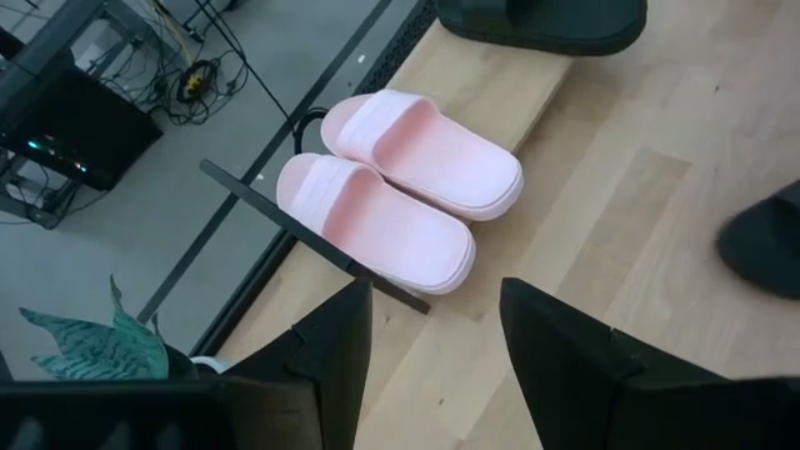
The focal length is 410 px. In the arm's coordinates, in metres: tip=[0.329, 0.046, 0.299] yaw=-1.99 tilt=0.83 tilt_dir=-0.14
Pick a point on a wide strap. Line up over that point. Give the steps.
Wide strap: pixel (388, 105)
Spot straight below the gripper: (511, 384)
Error right in the image ≈ -0.091 m
Error up in the image ≈ 0.276 m
Image right, in the arm's axes = (cos(yaw), sin(yaw)) = (cos(-1.99), sin(-1.99)) = (-0.407, -0.913)
Image up, in the arm's axes = (-sin(yaw), cos(yaw)) = (0.913, -0.407)
Move = error right × image right + error up × image up = -0.091 × (-0.407, -0.913) + 0.276 × (0.913, -0.407) = (0.289, -0.029) m
Target = tip + move = (0.329, 0.046) + (0.289, -0.029) = (0.618, 0.017) m
Length of the move = √(0.289² + (-0.029)²) = 0.290 m
Lined up already (within 0.02 m)? 0.290 ≥ 0.02, so no
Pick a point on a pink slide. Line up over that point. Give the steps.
Pink slide: pixel (413, 243)
Spot straight below the gripper: (511, 384)
Error right in the image ≈ -0.074 m
Error up in the image ≈ 0.125 m
Image right, in the arm's axes = (cos(yaw), sin(yaw)) = (cos(-1.99), sin(-1.99)) = (-0.407, -0.913)
Image up, in the arm's axes = (-sin(yaw), cos(yaw)) = (0.913, -0.407)
Move = error right × image right + error up × image up = -0.074 × (-0.407, -0.913) + 0.125 × (0.913, -0.407) = (0.144, 0.017) m
Target = tip + move = (0.329, 0.046) + (0.144, 0.017) = (0.473, 0.063) m
Length of the move = √(0.144² + 0.017²) = 0.145 m
Lined up already (within 0.02 m)? 0.145 ≥ 0.02, so no
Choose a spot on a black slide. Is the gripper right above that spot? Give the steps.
Black slide: pixel (568, 26)
Spot straight below the gripper: (511, 384)
Error right in the image ≈ 0.105 m
Error up in the image ≈ 0.351 m
Image right, in the arm's axes = (cos(yaw), sin(yaw)) = (cos(-1.99), sin(-1.99)) = (-0.407, -0.913)
Image up, in the arm's axes = (-sin(yaw), cos(yaw)) = (0.913, -0.407)
Move = error right × image right + error up × image up = 0.105 × (-0.407, -0.913) + 0.351 × (0.913, -0.407) = (0.278, -0.239) m
Target = tip + move = (0.329, 0.046) + (0.278, -0.239) = (0.607, -0.193) m
Length of the move = √(0.278² + (-0.239)²) = 0.367 m
Lined up (within 0.02 m)? 0.367 ≥ 0.02, so no
